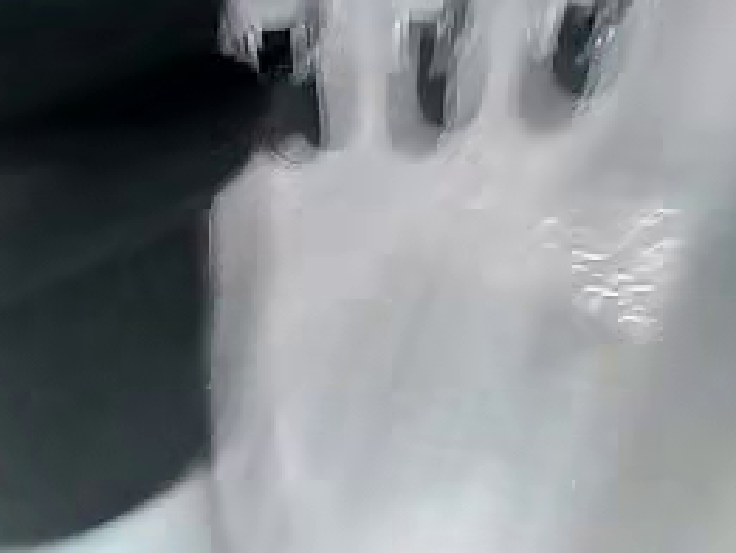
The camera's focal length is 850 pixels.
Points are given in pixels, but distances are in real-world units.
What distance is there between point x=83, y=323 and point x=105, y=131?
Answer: 2.2 cm
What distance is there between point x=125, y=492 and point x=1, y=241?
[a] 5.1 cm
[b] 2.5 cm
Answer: a
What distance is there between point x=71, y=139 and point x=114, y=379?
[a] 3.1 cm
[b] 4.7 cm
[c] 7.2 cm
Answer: a
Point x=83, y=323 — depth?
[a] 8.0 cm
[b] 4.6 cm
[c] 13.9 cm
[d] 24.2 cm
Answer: a
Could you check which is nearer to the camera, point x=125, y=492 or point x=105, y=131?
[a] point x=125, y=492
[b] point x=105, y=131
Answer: b
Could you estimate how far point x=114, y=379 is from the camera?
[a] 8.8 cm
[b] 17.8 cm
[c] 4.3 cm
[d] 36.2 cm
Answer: a
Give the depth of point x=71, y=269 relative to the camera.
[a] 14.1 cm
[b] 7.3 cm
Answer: b
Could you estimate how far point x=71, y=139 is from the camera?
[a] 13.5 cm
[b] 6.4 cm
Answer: b
